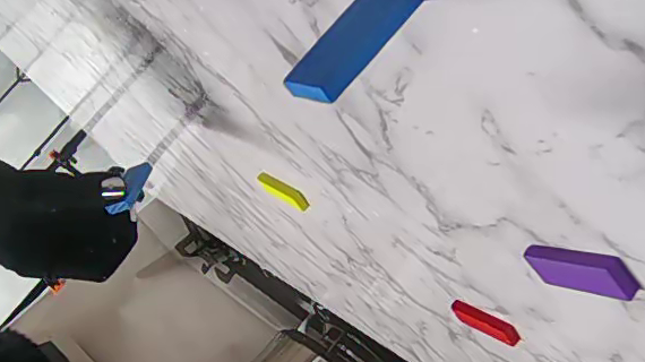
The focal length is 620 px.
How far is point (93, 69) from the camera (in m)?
0.589
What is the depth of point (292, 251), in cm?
67.8
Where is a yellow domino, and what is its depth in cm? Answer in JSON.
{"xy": [289, 195], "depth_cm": 46.6}
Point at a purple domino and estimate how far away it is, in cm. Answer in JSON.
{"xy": [569, 268], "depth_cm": 25.0}
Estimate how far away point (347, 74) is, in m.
0.181
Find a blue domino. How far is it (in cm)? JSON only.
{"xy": [353, 40], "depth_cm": 18.3}
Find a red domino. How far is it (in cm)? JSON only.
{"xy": [479, 319], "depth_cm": 39.6}
